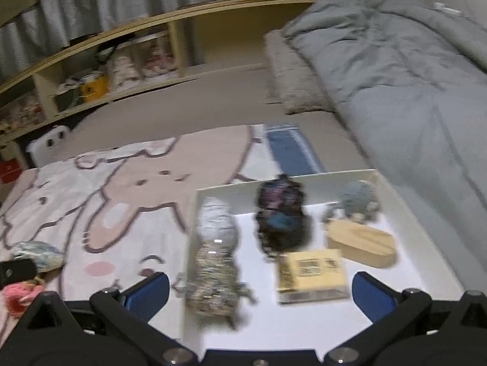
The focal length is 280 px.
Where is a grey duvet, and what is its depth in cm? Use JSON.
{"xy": [447, 100], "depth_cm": 39.2}
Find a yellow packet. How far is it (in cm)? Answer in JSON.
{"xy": [312, 273], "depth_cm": 28.7}
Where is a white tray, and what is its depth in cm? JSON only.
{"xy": [409, 257], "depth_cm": 32.1}
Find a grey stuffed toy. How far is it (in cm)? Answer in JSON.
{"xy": [357, 201], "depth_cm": 36.5}
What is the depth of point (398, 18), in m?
0.625
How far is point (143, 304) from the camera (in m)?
0.103
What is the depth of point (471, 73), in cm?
44.8
